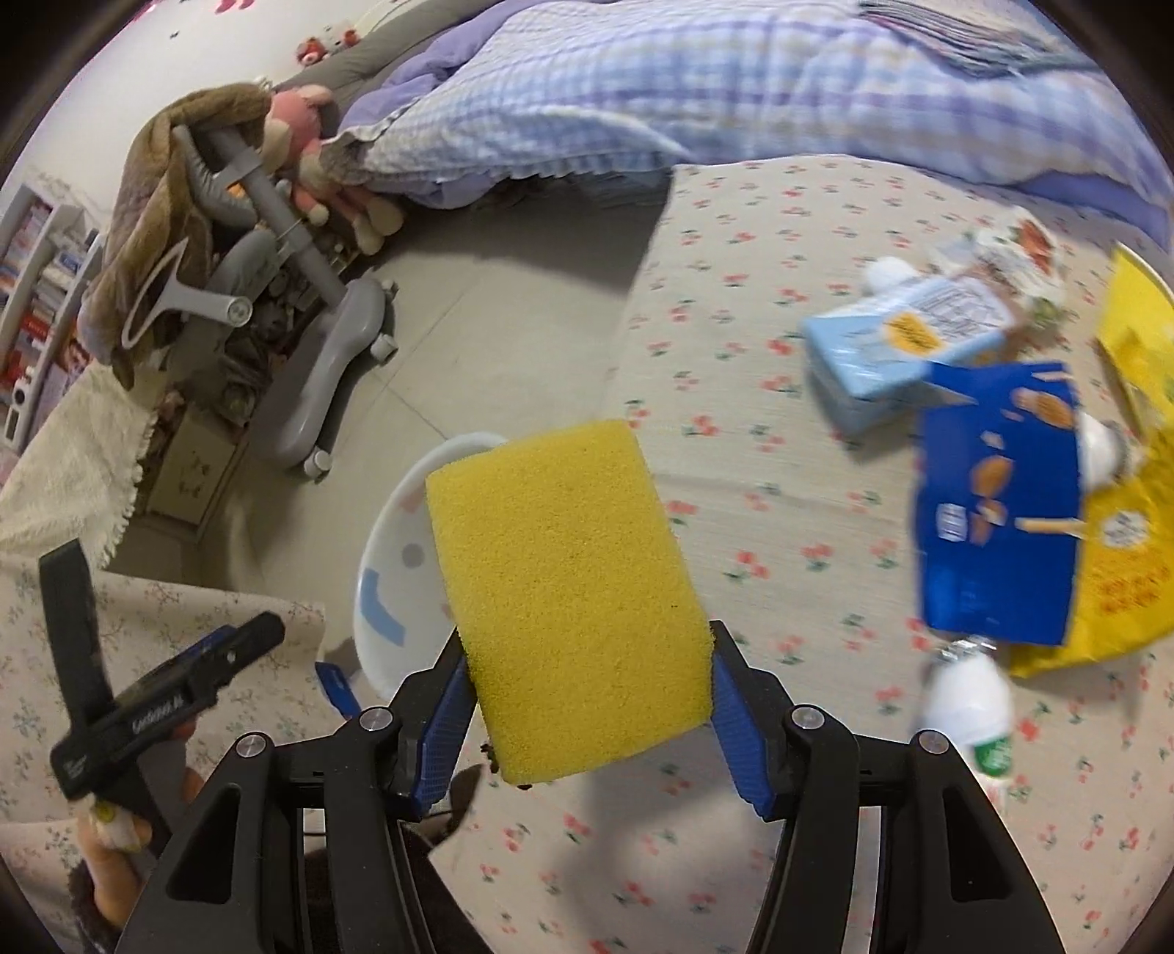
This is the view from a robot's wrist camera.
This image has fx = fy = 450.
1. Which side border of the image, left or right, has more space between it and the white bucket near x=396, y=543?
Right
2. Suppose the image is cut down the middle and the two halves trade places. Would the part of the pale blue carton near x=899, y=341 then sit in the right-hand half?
No
